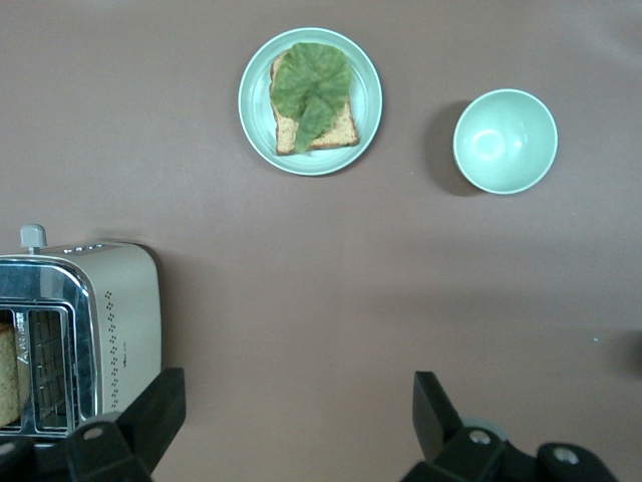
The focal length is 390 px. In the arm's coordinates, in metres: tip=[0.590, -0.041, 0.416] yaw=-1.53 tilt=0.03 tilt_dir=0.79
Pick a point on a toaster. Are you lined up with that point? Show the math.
Toaster: at (81, 303)
Where the gripper would land: (324, 269)
Error right in the picture ≈ -0.255 m
Error up in the picture ≈ -0.012 m
Picture right, in the arm's axes = (cos(yaw), sin(yaw)) = (cos(-1.53), sin(-1.53)) = (0.041, -0.999)
Picture up, in the arm's axes = (-sin(yaw), cos(yaw)) = (0.999, 0.041)
Move = error right * picture right + error up * picture up = -0.255 * (0.041, -0.999) + (-0.012) * (0.999, 0.041) = (-0.022, 0.254) m
Goal = tip + move = (0.590, -0.041) + (-0.022, 0.254) = (0.568, 0.213) m
Length of the move = sqrt((-0.022)^2 + 0.254^2) = 0.255 m
Lined up (within 0.02 m)? 0.255 >= 0.02, so no
